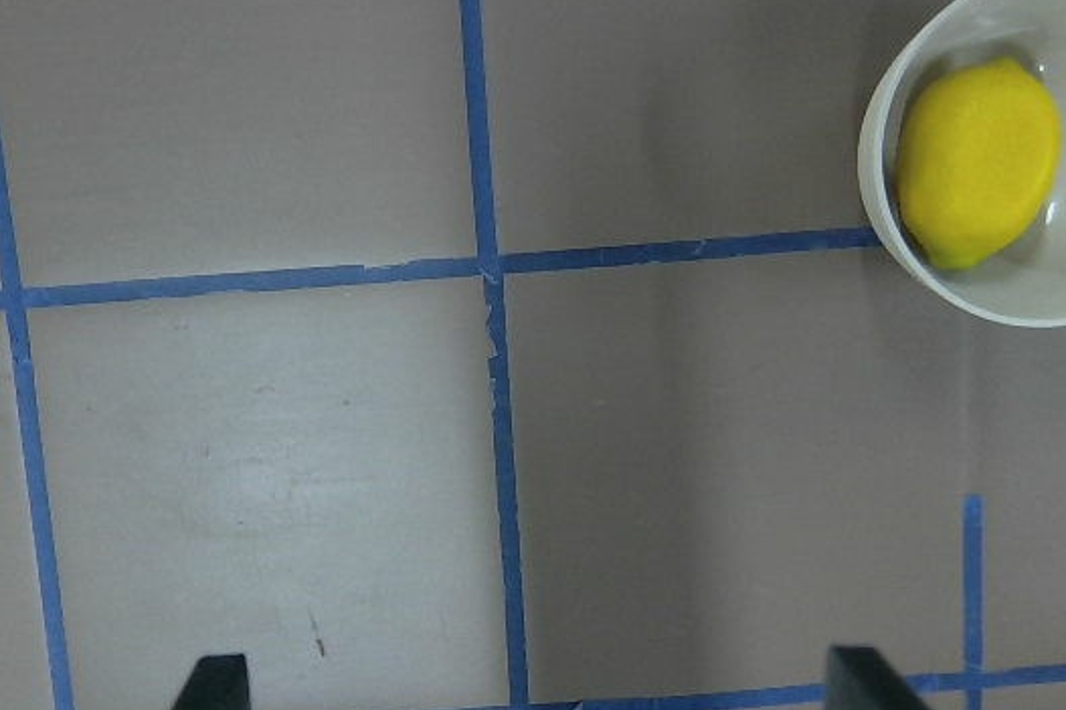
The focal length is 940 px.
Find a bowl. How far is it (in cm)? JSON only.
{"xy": [1034, 17], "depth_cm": 42.0}
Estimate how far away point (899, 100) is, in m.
0.459
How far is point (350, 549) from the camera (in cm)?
48.8
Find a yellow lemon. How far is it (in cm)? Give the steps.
Pixel: (982, 128)
Endpoints: (928, 85), (1024, 230)
Size in pixels = √((1024 − 928)² + (230 − 85)²) = 174 px
Actual size ≈ 7.7 cm
Distance = focal length × actual size ÷ size in pixels = 940 × 7.7 ÷ 174 = 41.6 cm
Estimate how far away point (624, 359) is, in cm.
47.6
